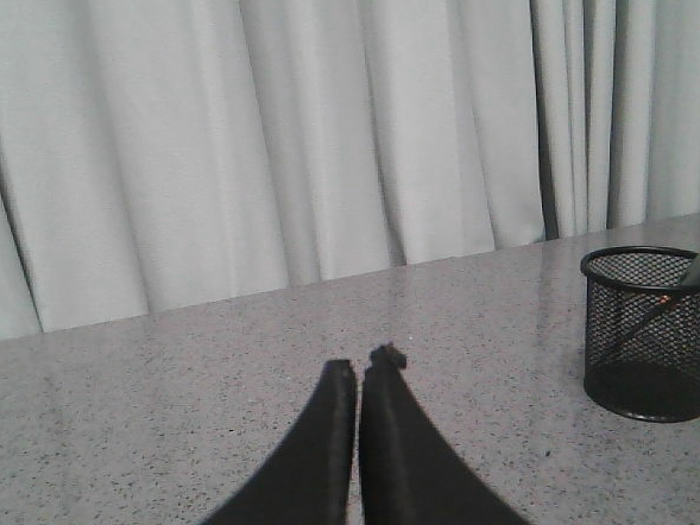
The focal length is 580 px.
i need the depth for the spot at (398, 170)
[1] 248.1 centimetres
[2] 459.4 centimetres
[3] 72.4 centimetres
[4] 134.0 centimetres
3
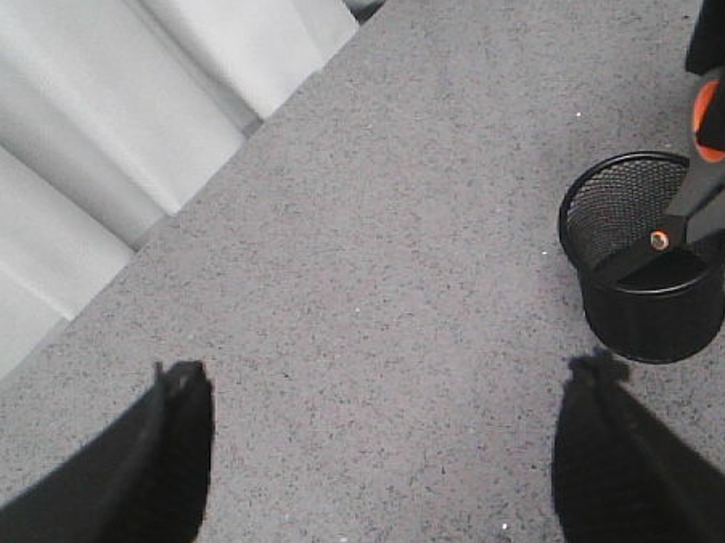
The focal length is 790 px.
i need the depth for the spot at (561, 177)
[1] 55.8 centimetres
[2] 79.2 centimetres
1
